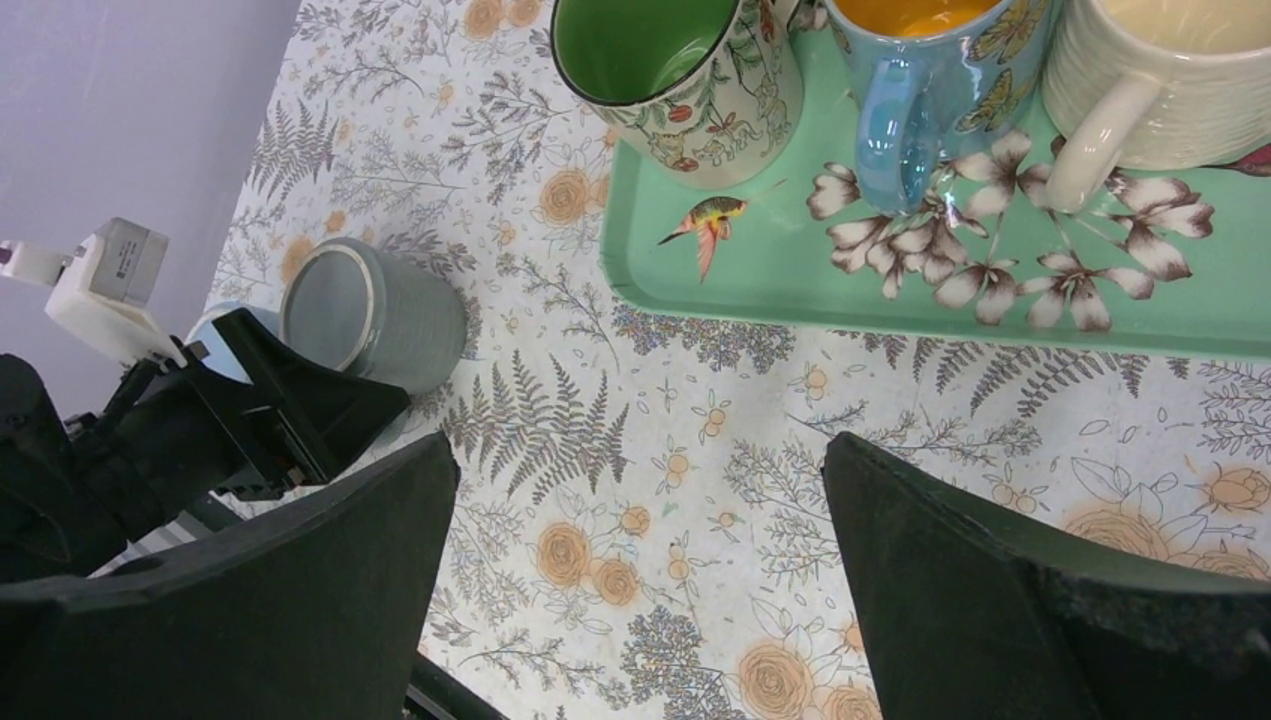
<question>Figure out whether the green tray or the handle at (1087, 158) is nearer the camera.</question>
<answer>The handle.</answer>
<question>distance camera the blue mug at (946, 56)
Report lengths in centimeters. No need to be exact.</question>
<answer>~24 centimeters.</answer>
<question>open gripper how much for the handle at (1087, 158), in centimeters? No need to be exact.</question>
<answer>~2 centimeters.</answer>
